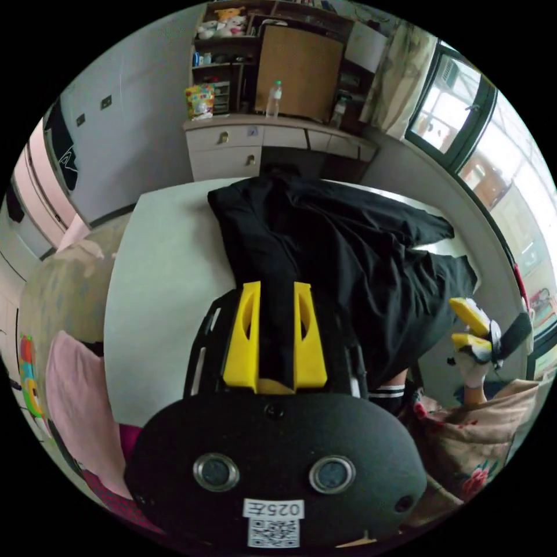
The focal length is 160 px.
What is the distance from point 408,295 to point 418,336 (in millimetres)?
71

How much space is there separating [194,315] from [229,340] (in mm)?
123

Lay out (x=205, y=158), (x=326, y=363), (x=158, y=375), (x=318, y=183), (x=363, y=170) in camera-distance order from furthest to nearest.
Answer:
(x=363, y=170) → (x=205, y=158) → (x=318, y=183) → (x=158, y=375) → (x=326, y=363)

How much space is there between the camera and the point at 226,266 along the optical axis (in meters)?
0.207

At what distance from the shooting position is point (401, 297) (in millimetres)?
217

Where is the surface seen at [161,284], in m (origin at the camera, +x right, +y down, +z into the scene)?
(-0.159, 0.001, 0.180)

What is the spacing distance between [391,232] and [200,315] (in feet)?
1.276

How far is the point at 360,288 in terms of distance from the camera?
20.6cm

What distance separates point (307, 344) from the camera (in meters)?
0.075

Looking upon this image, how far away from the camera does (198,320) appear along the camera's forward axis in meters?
0.171

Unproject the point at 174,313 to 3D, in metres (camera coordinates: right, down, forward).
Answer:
(-0.128, 0.036, 0.169)

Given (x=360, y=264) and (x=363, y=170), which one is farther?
(x=363, y=170)

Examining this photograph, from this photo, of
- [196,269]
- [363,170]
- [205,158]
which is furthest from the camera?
[363,170]

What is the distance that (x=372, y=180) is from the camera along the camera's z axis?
3.371 feet

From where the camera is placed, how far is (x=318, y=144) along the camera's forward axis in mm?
803

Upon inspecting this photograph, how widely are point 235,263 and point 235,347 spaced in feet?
0.473

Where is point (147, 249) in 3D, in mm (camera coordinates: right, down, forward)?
(-210, -53, 198)

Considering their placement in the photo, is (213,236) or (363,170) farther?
(363,170)

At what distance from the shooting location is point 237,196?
246mm

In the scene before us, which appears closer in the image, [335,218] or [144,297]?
[144,297]

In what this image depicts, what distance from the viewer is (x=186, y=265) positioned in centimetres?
19.8

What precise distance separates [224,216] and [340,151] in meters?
1.149

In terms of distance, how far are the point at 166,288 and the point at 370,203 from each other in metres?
0.429
